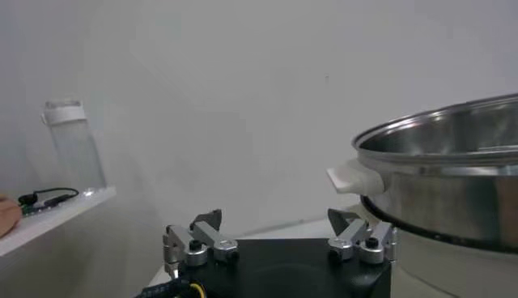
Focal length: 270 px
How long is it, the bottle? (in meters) Approximately 0.189 metres.
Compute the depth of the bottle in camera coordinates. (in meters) Approximately 0.540 metres.
